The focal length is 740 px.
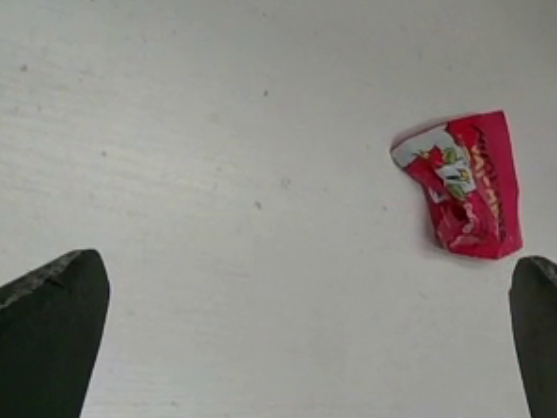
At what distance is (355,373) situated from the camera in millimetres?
395

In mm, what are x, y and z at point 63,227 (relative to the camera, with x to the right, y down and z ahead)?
(-89, 8, 314)

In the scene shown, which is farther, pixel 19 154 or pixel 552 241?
pixel 552 241

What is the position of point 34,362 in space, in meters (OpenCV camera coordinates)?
(-0.038, 0.024, 0.120)

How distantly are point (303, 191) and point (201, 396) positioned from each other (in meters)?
0.111

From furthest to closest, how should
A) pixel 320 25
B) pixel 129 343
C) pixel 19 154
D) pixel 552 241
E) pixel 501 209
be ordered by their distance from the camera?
pixel 552 241, pixel 501 209, pixel 320 25, pixel 129 343, pixel 19 154

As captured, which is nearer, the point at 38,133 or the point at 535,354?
the point at 535,354

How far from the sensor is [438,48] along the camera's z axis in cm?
43.6

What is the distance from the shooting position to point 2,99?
0.303 metres

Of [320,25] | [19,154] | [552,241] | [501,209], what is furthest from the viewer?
[552,241]

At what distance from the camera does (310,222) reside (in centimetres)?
38.2

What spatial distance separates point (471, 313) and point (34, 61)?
11.14 inches

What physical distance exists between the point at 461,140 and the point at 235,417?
0.202m

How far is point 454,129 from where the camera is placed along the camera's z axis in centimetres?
42.8

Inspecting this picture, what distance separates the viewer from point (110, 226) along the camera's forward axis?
12.79 inches

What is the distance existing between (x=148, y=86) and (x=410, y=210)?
0.550ft

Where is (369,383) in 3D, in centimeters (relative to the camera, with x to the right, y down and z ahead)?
(4.9, 9.3, 40.0)

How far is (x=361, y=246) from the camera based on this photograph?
0.400m

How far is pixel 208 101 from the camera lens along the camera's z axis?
352mm

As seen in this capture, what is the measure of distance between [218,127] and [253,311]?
90 mm

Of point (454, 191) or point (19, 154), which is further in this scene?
point (454, 191)

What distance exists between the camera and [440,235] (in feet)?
1.375

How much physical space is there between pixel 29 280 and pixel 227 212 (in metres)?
0.231
